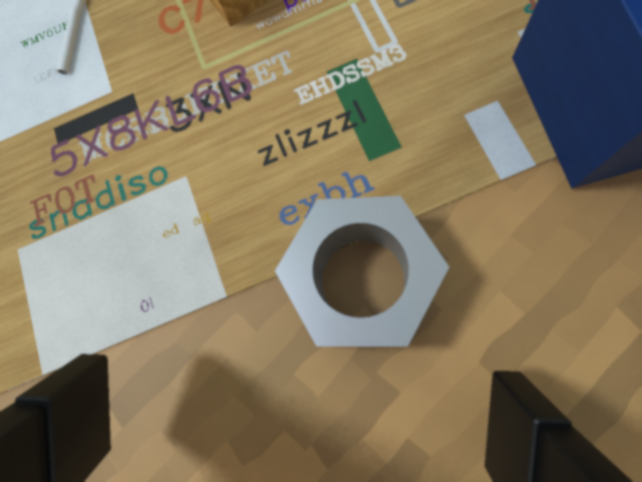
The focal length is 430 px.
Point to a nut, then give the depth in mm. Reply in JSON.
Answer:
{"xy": [343, 230], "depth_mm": 117}

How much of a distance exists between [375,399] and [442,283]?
0.039 meters

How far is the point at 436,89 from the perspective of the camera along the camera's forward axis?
14.1 cm

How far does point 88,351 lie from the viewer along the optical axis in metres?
0.135

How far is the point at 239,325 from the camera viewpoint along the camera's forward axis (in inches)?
5.19

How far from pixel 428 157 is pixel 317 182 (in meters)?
0.036

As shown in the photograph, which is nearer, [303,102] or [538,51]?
[538,51]

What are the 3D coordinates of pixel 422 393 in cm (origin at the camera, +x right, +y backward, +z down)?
(2.9, -12.0, 4.3)

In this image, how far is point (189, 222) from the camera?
141 mm

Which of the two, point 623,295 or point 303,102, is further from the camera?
point 303,102

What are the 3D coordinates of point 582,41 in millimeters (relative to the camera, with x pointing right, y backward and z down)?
(63, -103, -48)

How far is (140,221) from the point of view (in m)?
0.143

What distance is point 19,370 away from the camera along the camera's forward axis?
137mm

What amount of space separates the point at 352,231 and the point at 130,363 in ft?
0.265

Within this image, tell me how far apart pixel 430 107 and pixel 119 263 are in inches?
4.49

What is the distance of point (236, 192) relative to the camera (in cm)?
14.1

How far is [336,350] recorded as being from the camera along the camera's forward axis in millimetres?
126
